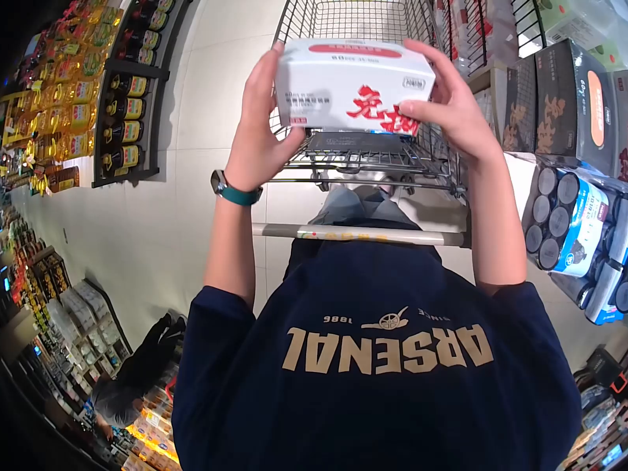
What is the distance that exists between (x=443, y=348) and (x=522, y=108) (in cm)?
34.2

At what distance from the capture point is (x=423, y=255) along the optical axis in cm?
39.1

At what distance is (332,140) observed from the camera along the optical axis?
63.6cm

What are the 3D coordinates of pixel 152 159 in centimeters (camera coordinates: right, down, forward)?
(-121.3, -55.0, 143.0)

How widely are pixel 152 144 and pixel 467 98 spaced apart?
188.7cm

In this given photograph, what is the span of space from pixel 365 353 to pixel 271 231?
31.9 centimetres

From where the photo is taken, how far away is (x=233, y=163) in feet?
0.858

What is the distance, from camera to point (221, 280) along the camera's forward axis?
12.68 inches

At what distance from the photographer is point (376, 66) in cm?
18.4

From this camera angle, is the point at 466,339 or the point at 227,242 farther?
the point at 227,242

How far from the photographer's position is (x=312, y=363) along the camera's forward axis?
0.676 feet

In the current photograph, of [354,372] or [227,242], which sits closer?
[354,372]

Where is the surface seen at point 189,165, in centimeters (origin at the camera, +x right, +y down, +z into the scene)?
(-89.9, -49.1, 151.2)

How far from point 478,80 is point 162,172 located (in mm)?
1910

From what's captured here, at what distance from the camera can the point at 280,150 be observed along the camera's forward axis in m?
0.259

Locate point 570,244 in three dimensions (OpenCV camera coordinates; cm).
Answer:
(37.2, 1.2, 20.0)

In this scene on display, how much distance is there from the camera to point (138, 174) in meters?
1.455

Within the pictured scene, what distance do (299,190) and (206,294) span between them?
1.091 m

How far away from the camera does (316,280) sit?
0.361 meters

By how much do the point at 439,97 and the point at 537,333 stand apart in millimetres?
314
